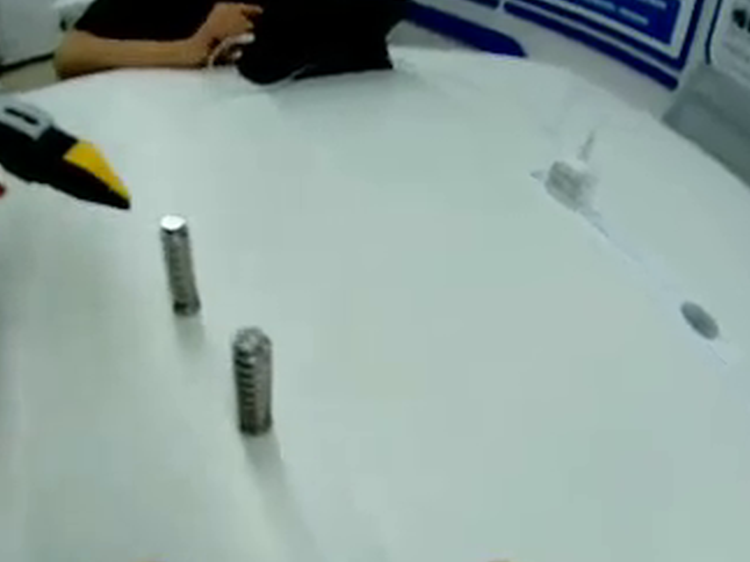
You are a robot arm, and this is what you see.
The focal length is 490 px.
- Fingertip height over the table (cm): 5.6
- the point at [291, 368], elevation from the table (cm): 0.0
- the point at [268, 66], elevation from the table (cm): 2.2
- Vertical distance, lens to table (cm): 19.0
